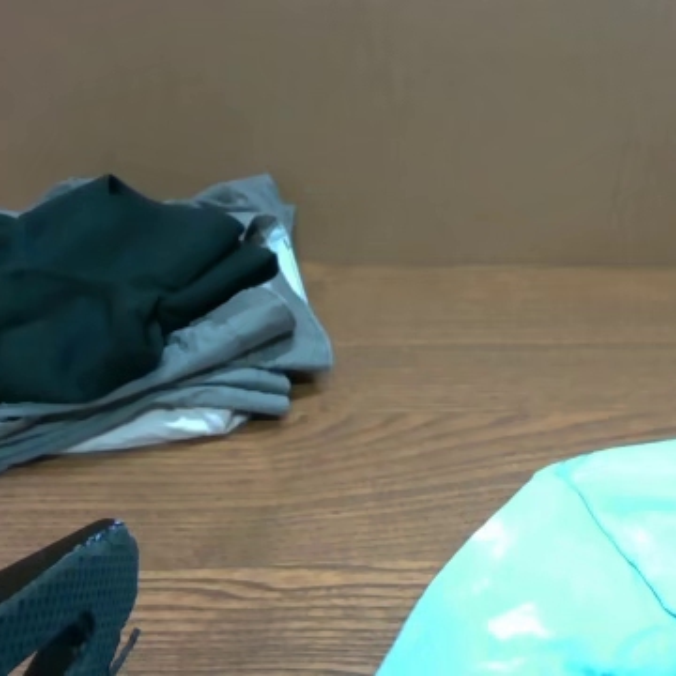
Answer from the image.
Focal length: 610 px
### sideways move needed to align with the black garment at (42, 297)?
left 227 mm

### Estimate the distance between the camera and the black garment.
354 mm

